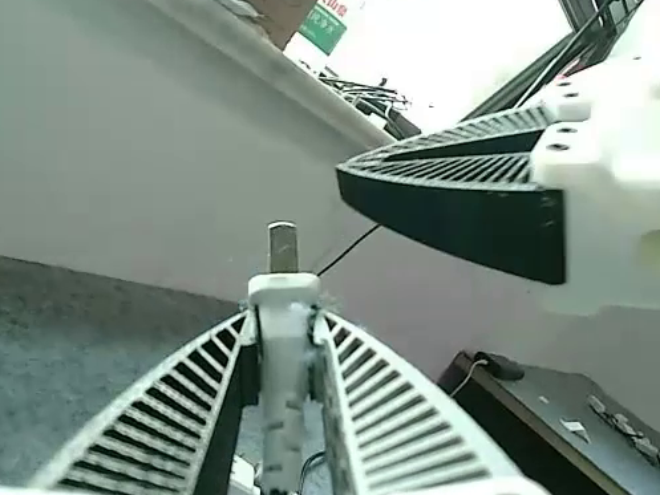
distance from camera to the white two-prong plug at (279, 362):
13.4 cm
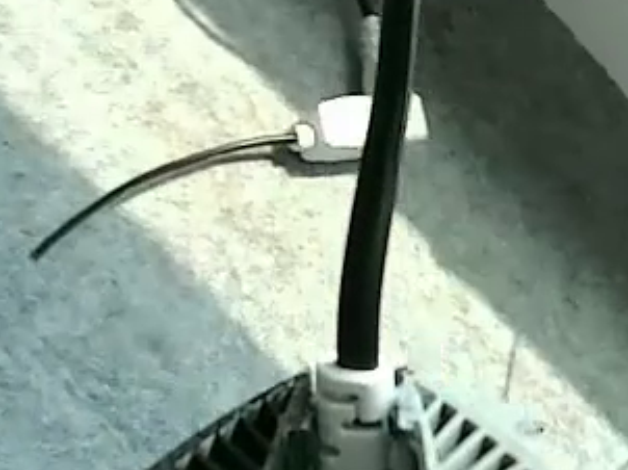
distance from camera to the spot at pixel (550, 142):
47.3 cm
